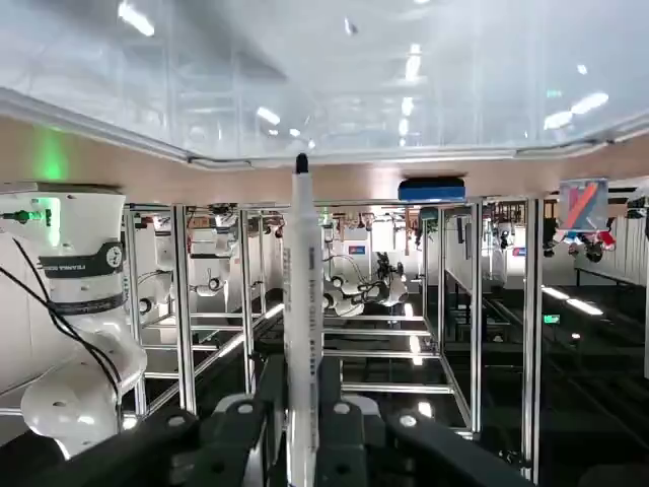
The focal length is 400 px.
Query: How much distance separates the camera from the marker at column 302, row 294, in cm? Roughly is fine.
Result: Around 14 cm.
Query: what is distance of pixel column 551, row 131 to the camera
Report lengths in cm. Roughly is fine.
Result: The camera is 24 cm from pixel column 551, row 131.
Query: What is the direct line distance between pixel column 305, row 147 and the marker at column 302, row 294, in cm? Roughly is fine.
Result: Close to 16 cm.
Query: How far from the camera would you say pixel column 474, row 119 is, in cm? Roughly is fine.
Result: Roughly 21 cm.
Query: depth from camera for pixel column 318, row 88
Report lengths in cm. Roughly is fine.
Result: Close to 16 cm.
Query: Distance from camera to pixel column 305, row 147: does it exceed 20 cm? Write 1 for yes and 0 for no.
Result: 1
